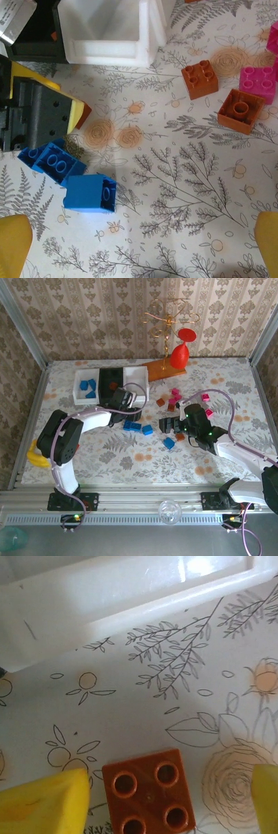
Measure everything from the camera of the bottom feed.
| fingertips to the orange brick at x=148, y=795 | 1.4cm. |
